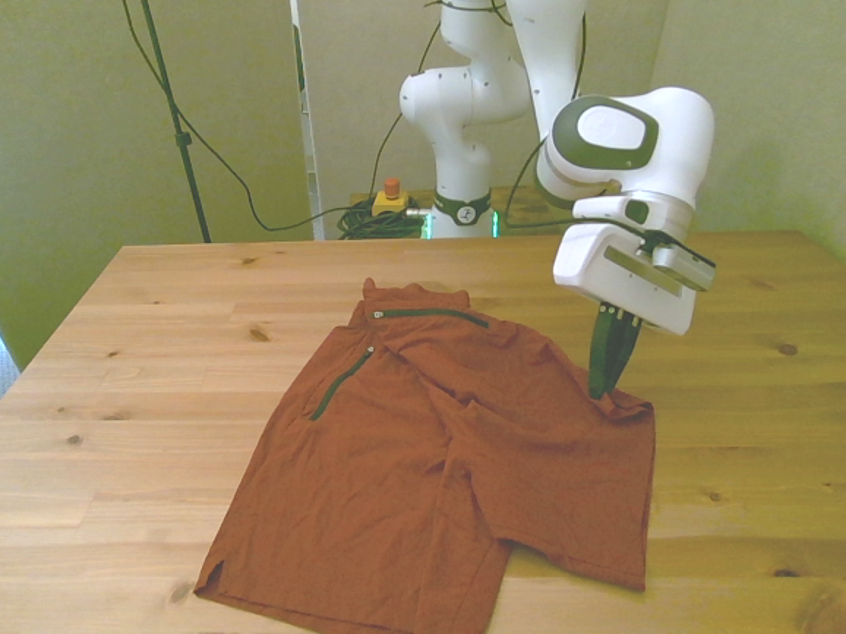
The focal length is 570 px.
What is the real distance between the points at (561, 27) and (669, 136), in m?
0.209
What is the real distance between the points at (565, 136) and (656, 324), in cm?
24.2
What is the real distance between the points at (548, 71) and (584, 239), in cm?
29.3
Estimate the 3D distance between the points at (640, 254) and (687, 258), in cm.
9.4
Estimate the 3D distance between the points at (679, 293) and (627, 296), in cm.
8.4
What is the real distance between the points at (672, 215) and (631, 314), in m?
0.111
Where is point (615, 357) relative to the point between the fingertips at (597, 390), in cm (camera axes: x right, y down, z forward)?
1.6, -3.6, -0.6
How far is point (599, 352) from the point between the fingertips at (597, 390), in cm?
4.1
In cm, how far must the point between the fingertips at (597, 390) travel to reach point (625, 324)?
7.7
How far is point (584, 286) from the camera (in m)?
0.590
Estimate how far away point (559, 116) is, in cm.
63.6
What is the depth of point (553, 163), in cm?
65.3
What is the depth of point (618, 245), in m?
0.603
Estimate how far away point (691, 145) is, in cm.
60.7
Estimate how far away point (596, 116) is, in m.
0.618
